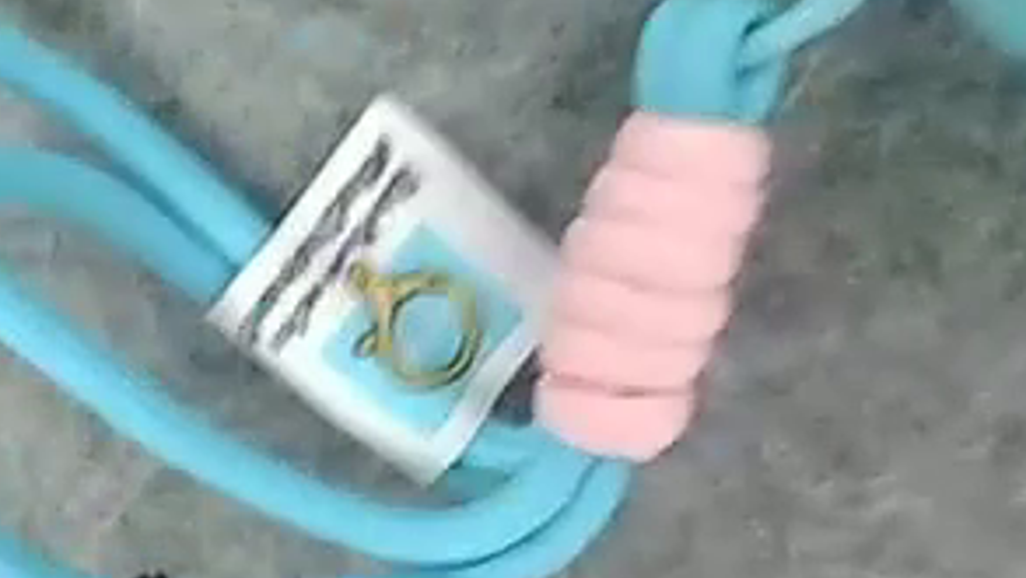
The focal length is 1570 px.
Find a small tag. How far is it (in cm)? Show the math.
Position in the image: (393, 296)
Edge pixels: (316, 405), (488, 184)
Apparent size = √((488 − 316)² + (405 − 184)²) = 280 px
Actual size ≈ 2.9 cm
Distance from the camera = focal length × actual size ÷ apparent size = 1570 × 2.9 ÷ 280 = 16.3 cm
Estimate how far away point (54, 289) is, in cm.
16.3
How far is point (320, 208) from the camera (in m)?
0.157
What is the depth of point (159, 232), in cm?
15.7
